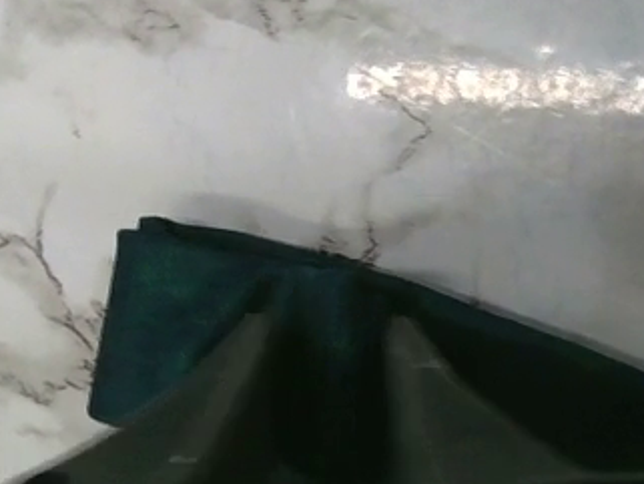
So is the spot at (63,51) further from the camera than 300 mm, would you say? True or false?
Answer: False.
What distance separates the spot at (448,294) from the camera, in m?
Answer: 0.158 m.
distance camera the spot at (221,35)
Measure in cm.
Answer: 17.7 cm.
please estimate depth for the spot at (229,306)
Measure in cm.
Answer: 15.8 cm.
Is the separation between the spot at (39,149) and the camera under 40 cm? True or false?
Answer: True.
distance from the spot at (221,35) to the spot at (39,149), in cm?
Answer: 6.2 cm.
